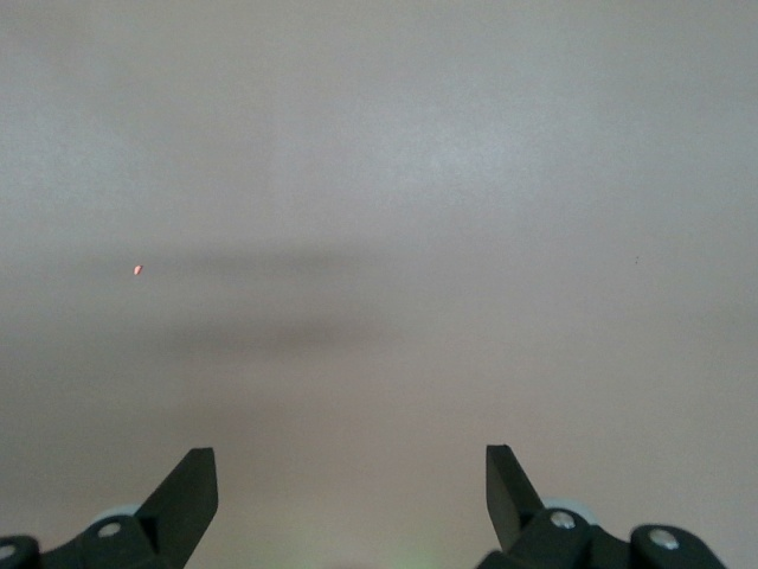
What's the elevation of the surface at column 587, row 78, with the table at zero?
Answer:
Around 0.0 centimeters.
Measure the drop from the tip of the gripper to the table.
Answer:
Around 44.1 centimeters.
